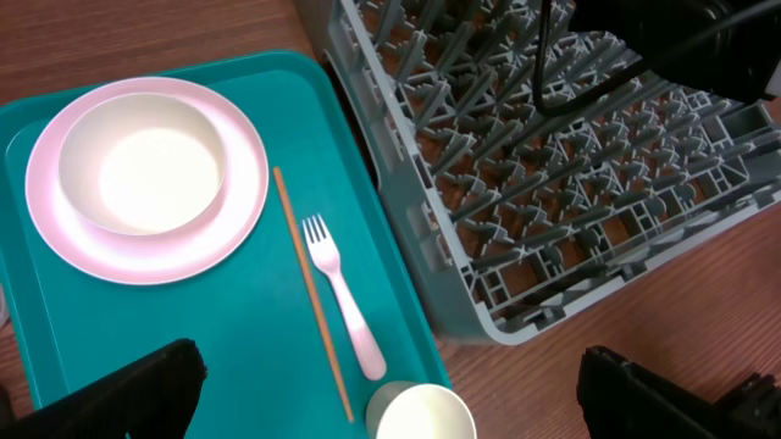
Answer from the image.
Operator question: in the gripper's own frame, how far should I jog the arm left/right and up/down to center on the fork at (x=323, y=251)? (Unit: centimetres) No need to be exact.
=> 6 to the left / 12 down
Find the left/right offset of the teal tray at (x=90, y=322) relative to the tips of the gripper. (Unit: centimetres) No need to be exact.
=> 24 to the left
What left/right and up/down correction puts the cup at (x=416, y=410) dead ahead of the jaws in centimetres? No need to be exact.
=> 2 to the right / 18 down
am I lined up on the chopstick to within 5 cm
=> no
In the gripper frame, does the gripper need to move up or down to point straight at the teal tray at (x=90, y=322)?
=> down
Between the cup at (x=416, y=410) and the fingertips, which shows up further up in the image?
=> the fingertips
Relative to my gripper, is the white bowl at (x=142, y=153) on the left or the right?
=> left
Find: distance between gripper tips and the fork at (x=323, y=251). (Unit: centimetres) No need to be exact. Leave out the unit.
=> 28
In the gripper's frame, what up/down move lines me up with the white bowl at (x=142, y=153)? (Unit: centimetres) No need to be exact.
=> 3 down
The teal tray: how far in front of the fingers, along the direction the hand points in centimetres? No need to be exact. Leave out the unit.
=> 18
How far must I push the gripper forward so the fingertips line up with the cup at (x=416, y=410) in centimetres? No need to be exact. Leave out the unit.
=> 13
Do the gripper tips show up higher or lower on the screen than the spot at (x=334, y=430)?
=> higher
